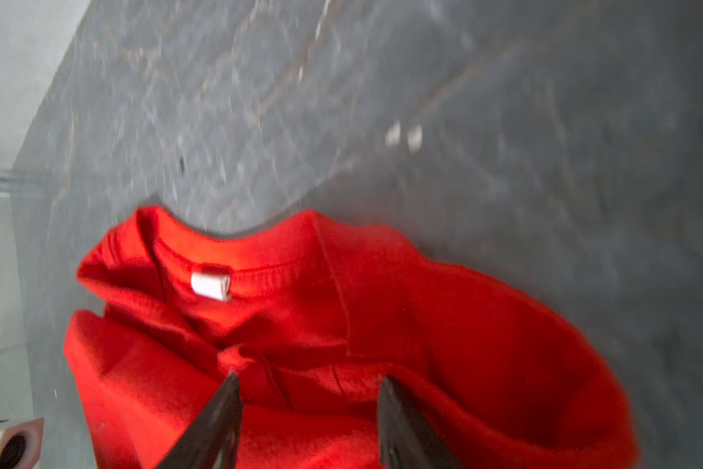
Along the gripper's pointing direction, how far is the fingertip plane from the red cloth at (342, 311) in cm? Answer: 1.5 centimetres.
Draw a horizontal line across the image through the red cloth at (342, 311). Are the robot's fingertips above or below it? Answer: Below.
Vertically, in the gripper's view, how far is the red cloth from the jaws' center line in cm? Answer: Up by 1.9 centimetres.
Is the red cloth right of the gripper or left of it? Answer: Right.
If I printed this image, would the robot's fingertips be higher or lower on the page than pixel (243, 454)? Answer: Higher.
